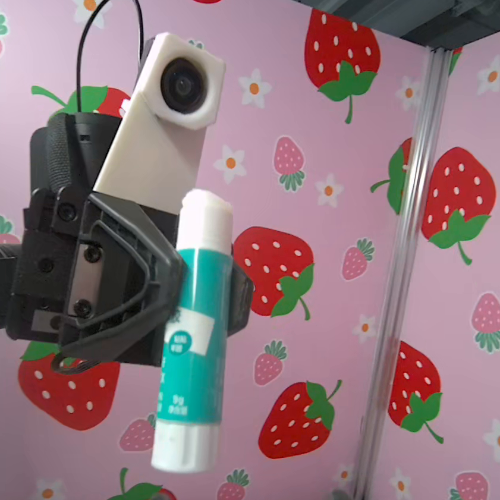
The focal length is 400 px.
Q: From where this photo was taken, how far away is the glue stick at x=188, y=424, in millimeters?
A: Roughly 138 millimeters
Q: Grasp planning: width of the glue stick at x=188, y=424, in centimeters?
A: Roughly 2.2 centimeters
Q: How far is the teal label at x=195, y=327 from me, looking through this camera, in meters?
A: Roughly 0.145 meters
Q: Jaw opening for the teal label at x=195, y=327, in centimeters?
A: Roughly 2.2 centimeters
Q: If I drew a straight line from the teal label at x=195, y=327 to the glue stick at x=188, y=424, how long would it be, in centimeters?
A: Roughly 3.1 centimeters
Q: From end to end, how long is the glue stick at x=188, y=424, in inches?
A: Roughly 3.9 inches
